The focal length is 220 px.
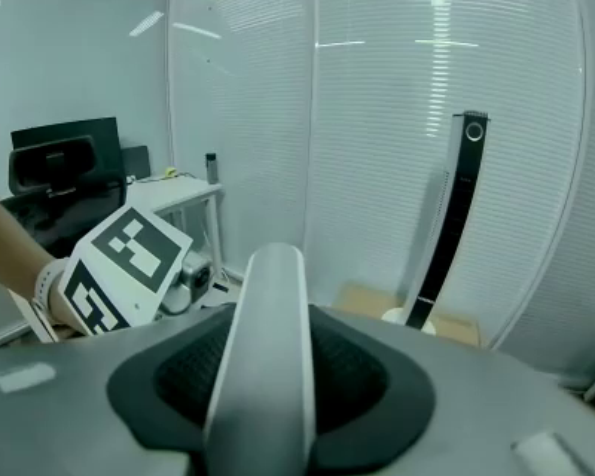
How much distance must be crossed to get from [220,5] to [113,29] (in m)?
0.750

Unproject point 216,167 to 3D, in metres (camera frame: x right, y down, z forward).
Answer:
(-0.517, -0.444, 1.326)

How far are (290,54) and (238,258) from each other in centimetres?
133.8

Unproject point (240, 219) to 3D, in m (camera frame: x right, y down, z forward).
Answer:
(-0.377, -0.117, 1.453)

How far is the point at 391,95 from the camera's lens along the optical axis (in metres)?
0.775

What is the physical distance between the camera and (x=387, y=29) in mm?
645

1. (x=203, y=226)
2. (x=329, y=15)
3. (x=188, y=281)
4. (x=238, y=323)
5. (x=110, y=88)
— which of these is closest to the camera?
(x=238, y=323)

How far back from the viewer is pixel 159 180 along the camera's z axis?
1380mm

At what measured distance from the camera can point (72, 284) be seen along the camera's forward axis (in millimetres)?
107

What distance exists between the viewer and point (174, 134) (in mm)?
1443

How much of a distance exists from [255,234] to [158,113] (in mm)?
1172

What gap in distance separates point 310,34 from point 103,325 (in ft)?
3.891

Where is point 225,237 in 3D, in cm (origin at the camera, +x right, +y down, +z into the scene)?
(-52.5, 0.4, 160.2)

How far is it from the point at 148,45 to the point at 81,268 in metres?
1.862

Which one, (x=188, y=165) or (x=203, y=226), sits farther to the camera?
(x=203, y=226)

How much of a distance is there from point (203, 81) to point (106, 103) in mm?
671

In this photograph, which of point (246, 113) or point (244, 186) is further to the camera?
point (244, 186)

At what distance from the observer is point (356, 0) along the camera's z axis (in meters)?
0.624

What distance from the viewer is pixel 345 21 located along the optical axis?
0.689 m

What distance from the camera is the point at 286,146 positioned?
1.080 m

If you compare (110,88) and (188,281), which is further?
(110,88)

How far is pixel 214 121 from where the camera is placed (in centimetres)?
121.3

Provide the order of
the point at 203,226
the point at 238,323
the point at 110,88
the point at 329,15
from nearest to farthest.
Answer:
the point at 238,323 < the point at 329,15 < the point at 110,88 < the point at 203,226
